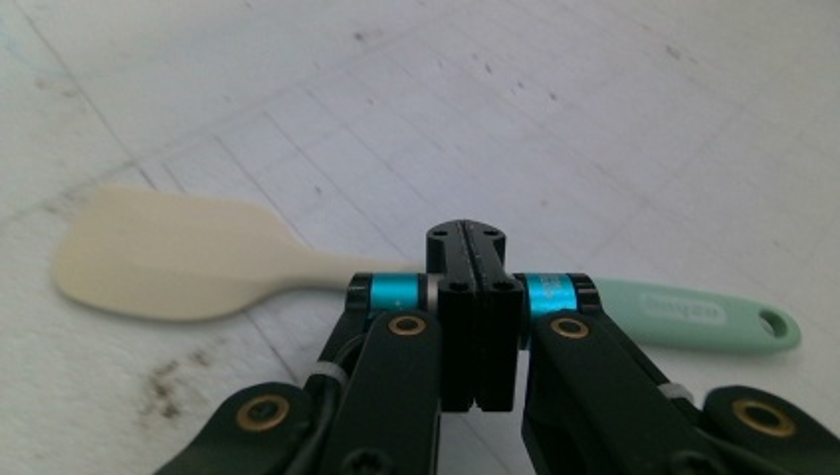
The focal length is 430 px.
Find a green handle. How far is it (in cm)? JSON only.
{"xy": [666, 315], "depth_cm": 9.8}
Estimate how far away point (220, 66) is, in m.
0.174
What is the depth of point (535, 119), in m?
0.170
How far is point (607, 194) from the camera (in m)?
0.151
